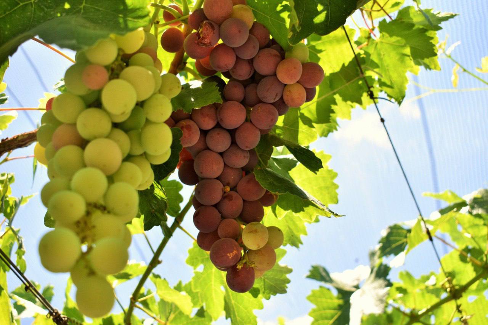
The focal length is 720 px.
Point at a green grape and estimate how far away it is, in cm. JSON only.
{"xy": [59, 250], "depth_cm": 35.9}
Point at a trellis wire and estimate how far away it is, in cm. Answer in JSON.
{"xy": [404, 173], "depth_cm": 73.0}
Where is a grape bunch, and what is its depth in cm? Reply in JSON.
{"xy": [102, 159], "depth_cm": 39.4}
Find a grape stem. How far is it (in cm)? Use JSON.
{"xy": [155, 261], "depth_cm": 65.9}
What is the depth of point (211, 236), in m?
0.55
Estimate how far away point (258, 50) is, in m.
0.56
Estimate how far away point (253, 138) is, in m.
0.55
